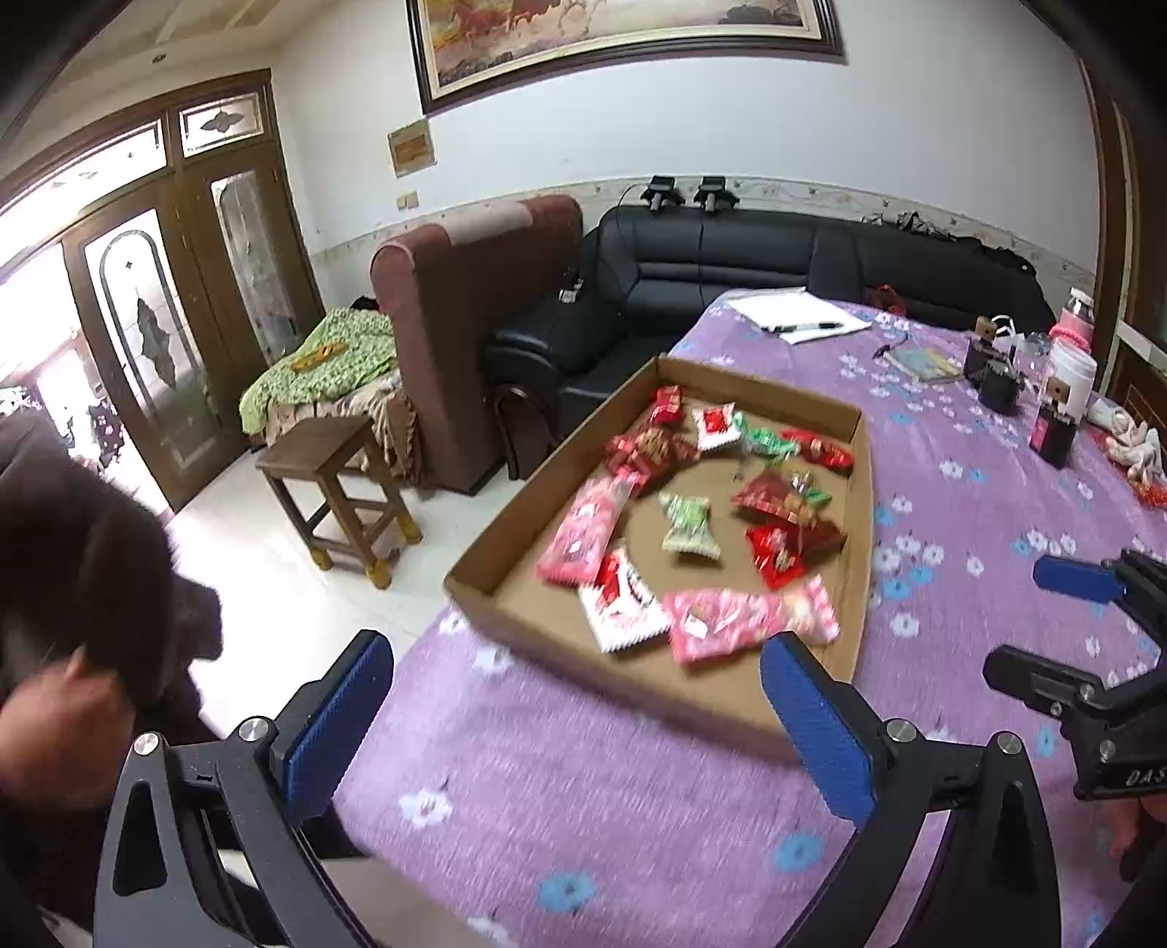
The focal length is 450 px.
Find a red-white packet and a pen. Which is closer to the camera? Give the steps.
Red-white packet: at (623, 598), depth: about 23.7 cm
Pen: at (801, 322), depth: about 56.2 cm
Depths: 23.7 < 56.2
Answer: red-white packet
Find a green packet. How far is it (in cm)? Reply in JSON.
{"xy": [688, 525], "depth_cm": 26.1}
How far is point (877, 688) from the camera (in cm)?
18.7
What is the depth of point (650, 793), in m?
0.168
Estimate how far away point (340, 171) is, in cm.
191.1
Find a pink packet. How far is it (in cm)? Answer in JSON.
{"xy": [736, 615], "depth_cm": 21.5}
